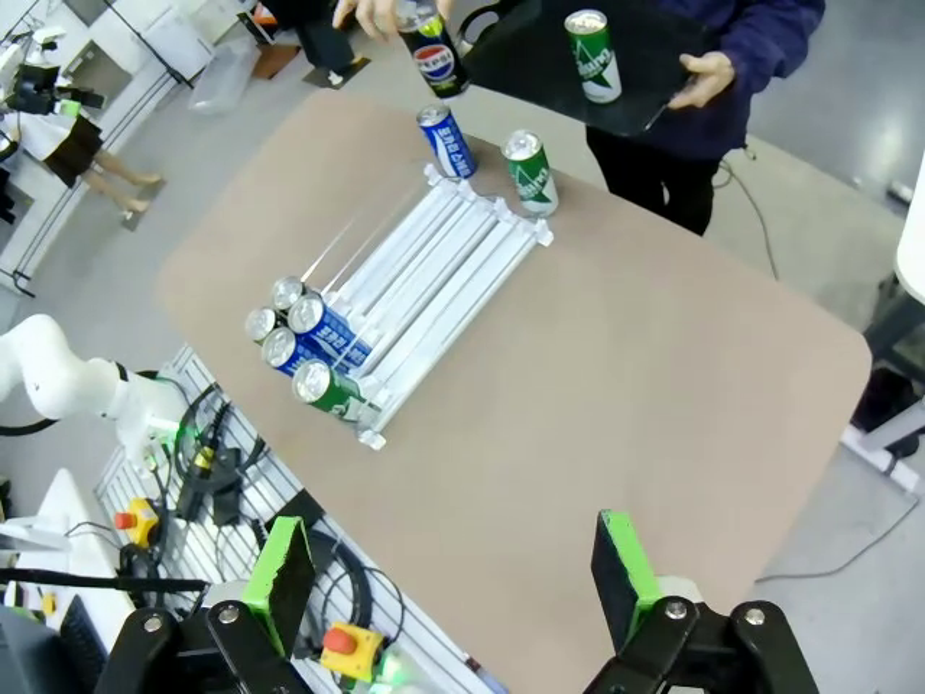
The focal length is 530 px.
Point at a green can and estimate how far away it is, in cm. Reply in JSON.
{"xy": [320, 386], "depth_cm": 58.4}
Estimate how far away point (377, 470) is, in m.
0.68
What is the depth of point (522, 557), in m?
0.58
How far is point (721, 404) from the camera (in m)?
0.57
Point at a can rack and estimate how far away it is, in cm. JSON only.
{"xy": [412, 295], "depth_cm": 75.1}
